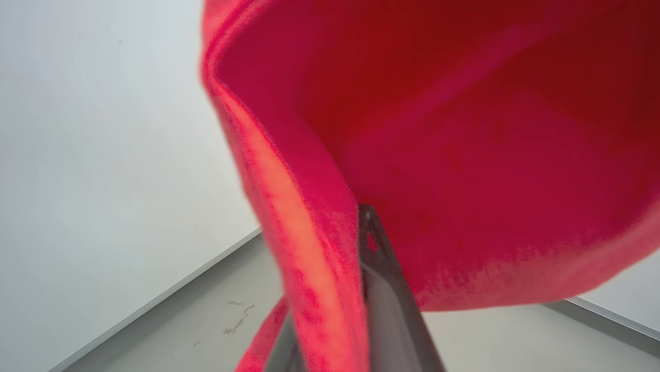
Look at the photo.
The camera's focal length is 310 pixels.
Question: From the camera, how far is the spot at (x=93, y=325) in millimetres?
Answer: 530

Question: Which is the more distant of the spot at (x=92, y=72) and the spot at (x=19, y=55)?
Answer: spot at (x=92, y=72)

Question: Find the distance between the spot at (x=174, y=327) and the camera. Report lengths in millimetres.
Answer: 633

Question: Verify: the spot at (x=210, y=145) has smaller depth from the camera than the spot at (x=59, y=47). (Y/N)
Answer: N

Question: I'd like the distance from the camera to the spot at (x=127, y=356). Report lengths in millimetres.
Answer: 583

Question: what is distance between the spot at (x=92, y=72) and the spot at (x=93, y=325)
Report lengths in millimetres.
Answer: 417

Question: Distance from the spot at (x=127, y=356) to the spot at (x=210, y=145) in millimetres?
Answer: 428

